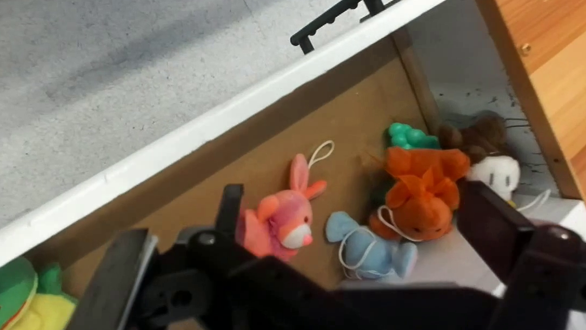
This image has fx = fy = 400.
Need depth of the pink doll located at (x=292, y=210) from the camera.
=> 237 mm
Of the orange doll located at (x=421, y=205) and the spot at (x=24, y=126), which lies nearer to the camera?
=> the orange doll located at (x=421, y=205)
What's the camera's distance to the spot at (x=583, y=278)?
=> 114 mm
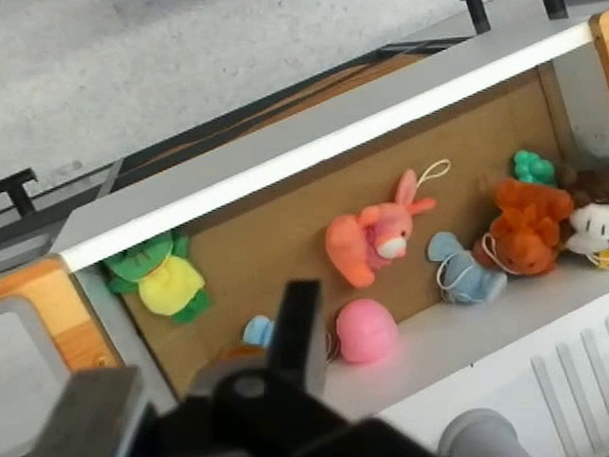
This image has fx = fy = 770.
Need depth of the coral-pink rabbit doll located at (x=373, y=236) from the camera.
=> 509 mm
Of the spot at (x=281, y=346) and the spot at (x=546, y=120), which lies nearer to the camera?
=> the spot at (x=281, y=346)
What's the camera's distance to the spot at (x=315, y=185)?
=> 509 mm
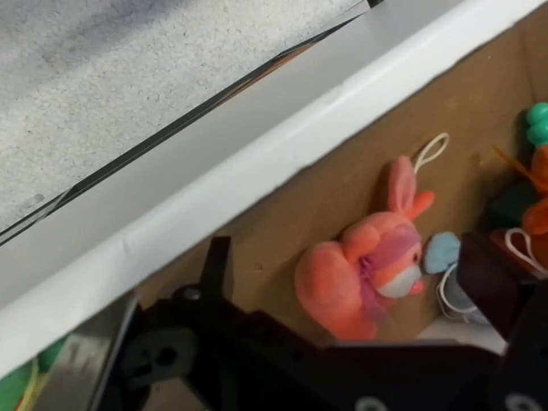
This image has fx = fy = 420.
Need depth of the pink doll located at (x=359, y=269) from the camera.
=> 176 mm
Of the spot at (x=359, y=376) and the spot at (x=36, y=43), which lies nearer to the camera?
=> the spot at (x=359, y=376)
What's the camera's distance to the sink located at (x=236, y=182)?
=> 99 mm
